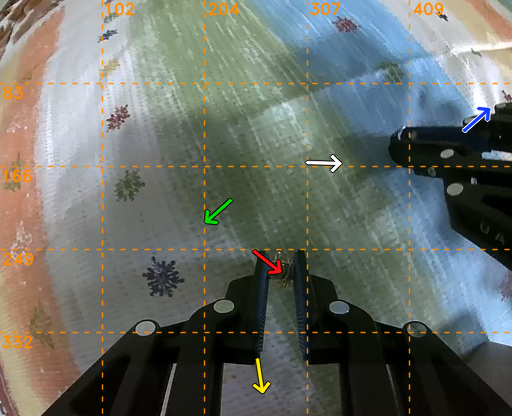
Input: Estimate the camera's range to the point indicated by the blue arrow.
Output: That's 133 mm.
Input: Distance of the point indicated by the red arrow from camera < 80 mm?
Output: no
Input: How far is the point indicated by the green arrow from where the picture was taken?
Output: Roughly 133 mm.
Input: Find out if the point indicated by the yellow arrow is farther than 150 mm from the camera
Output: no
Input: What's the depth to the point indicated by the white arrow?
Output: Close to 134 mm.
